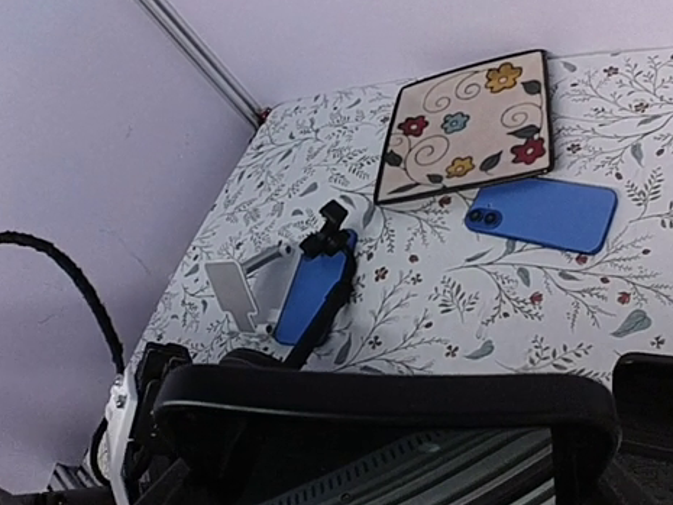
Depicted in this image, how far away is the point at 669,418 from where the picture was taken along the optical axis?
205mm

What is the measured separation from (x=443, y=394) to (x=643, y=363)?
0.657ft

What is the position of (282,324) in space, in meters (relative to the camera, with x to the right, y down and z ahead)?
(-0.061, 0.082, 0.557)

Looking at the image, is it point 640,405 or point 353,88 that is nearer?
point 640,405

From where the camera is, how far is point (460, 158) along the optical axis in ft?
1.743

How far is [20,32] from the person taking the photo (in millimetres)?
598

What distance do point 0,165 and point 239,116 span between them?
0.466 m

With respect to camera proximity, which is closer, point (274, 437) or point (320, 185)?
point (274, 437)

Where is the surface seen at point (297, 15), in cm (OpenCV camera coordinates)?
(-6.4, -35.2, 67.8)

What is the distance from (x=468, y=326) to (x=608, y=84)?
0.319 metres

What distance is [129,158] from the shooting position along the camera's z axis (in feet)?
2.523

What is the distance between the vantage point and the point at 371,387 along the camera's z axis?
0.210 feet

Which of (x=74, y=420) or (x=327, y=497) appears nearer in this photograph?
(x=327, y=497)

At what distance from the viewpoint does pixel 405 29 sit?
0.621 metres

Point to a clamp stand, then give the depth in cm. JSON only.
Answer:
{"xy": [310, 287], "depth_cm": 56.2}

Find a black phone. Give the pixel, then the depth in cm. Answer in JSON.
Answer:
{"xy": [400, 433], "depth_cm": 6.2}

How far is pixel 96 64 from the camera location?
702mm

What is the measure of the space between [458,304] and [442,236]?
85 millimetres

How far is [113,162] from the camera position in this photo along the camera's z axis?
0.749 metres
